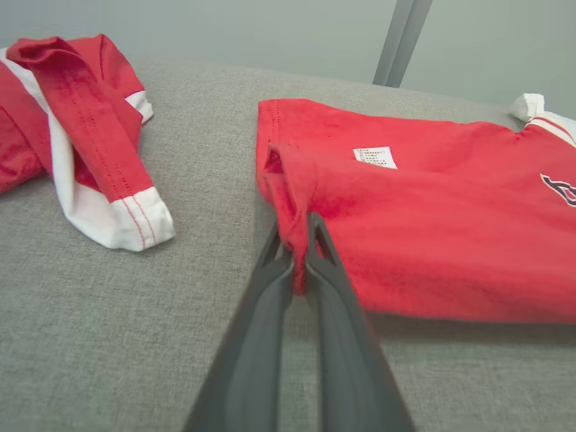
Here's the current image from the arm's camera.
How far away does the spot at (197, 217) sit from the point where this was shot?
roughly 17.0 centimetres
what's the real distance the spot at (24, 225) to the spot at (183, 34)
roughly 57.7 centimetres
At what distance from the camera does the spot at (183, 34) appear?
roughly 58.5 centimetres
Give an estimate of the distance between the spot at (450, 19) and the spot at (473, 324).
roughly 65.8 centimetres
